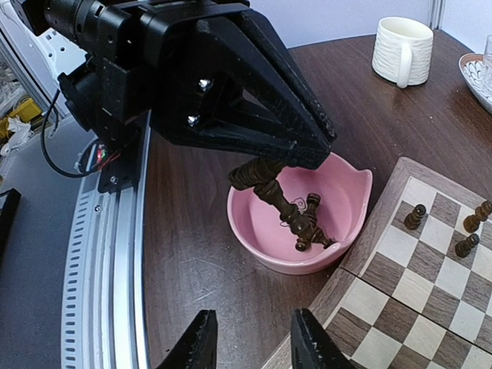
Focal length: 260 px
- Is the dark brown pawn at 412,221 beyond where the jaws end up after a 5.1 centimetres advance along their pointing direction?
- yes
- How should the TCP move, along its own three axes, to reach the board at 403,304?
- In the end effector's own frame, reaching the board at 403,304 takes a move of 12 centimetres right, 7 centimetres down and 5 centimetres forward.
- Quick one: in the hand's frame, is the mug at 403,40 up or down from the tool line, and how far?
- In the end effector's frame, the vertical correction needed to align with the mug at 403,40 is 16 centimetres up.
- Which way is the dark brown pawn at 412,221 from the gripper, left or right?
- I'd say right.
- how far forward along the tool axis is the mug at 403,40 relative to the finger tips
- Close to 29 centimetres.
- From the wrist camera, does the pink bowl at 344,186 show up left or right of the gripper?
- Easy: right.
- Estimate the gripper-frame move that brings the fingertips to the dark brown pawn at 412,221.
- Move the gripper 14 centimetres right, 2 centimetres down and 10 centimetres forward.
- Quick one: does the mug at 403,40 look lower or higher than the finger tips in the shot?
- The mug at 403,40 is higher in the shot.
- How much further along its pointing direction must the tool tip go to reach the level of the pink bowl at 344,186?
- 17 centimetres ahead.
